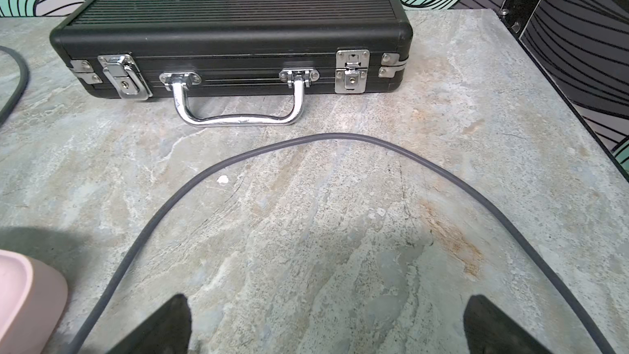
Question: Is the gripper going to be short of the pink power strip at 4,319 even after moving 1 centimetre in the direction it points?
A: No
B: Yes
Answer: B

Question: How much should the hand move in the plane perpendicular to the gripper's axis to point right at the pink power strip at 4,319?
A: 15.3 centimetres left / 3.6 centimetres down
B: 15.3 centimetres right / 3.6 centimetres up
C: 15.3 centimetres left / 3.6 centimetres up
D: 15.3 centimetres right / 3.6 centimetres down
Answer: A

